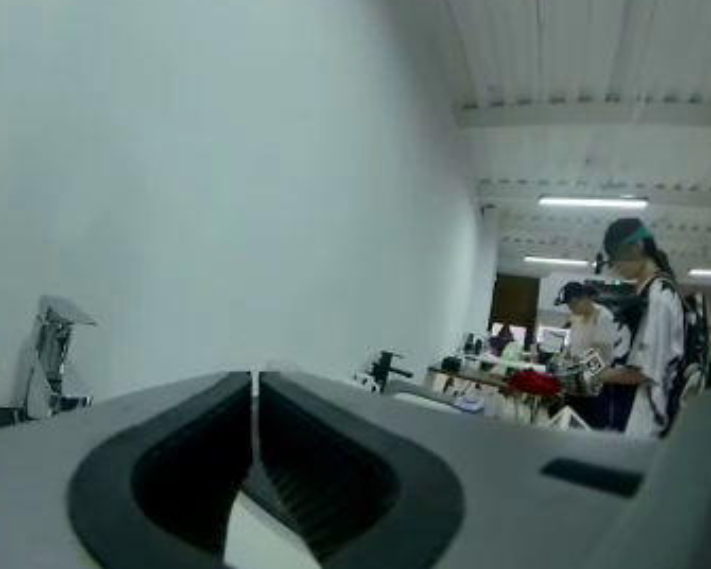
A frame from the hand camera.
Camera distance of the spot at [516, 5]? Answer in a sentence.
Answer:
The spot at [516, 5] is at a depth of 5.4 feet.
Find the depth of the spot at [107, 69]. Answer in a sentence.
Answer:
Relative to the camera, the spot at [107, 69] sits at a depth of 1.0 feet.
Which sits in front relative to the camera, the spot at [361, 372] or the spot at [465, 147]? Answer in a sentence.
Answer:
Between the spot at [465, 147] and the spot at [361, 372], the nearer to the camera turns out to be the spot at [361, 372].
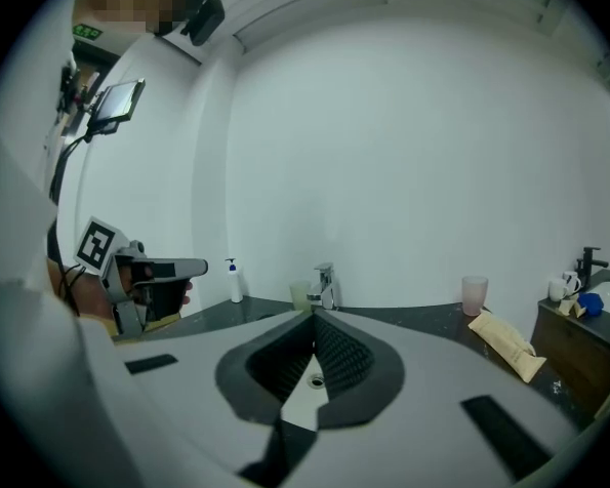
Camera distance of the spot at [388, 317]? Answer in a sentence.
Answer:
The spot at [388, 317] is at a depth of 1.4 feet.
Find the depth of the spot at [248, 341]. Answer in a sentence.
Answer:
Relative to the camera, the spot at [248, 341] sits at a depth of 0.2 feet.
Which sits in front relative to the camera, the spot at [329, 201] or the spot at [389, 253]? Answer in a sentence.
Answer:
Between the spot at [389, 253] and the spot at [329, 201], the nearer to the camera turns out to be the spot at [389, 253].
